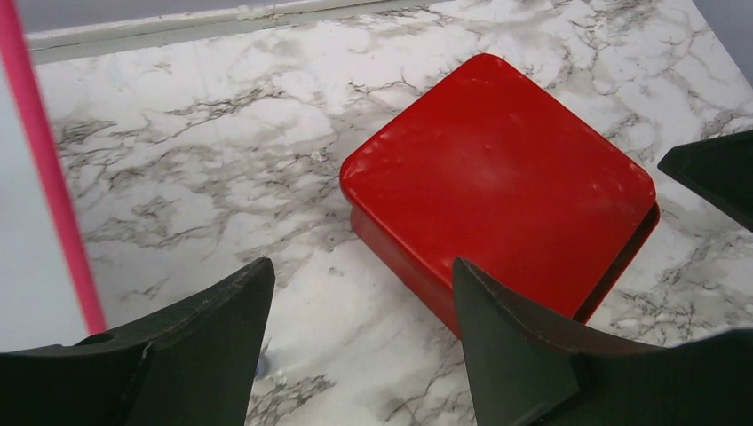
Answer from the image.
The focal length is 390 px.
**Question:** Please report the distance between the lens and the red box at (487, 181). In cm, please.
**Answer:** 28.0

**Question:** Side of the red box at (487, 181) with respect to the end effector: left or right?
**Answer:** right

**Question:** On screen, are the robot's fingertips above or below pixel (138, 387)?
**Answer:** above

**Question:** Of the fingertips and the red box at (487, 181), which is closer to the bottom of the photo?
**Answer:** the fingertips

